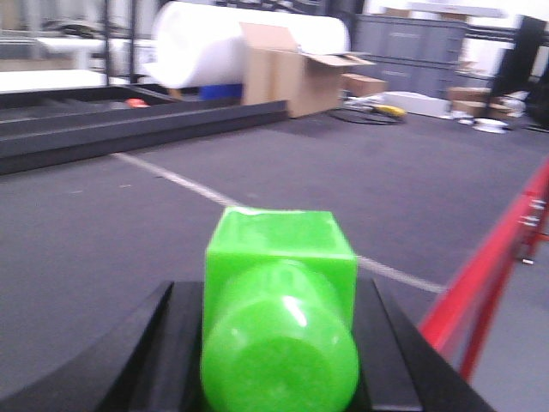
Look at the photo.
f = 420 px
The distance from the camera to the conveyor at [343, 172] is 115 cm.
Between the point at [310, 233] and the white roll at [206, 38], the object deeper in the scene is the white roll at [206, 38].
The green block at [279, 282] is at a depth of 9 cm.
The distance of the green block at [279, 282] from the white roll at [206, 38] is about 174 cm.
A string stretched from the cardboard box at [292, 77] to the point at [236, 40] would measure 32 cm.
